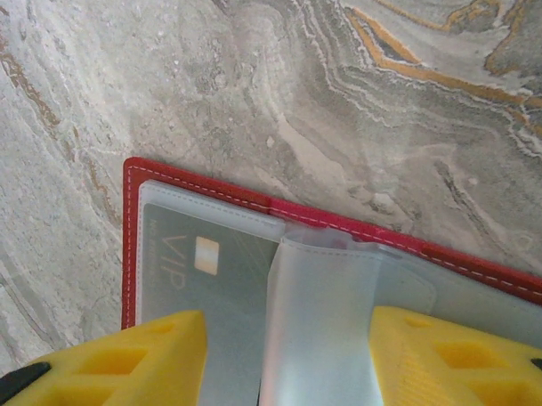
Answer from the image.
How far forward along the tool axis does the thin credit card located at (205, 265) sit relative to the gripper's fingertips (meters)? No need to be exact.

0.02 m

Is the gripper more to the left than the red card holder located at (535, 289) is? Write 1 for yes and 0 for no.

1

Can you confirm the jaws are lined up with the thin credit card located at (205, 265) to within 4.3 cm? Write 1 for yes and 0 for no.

1

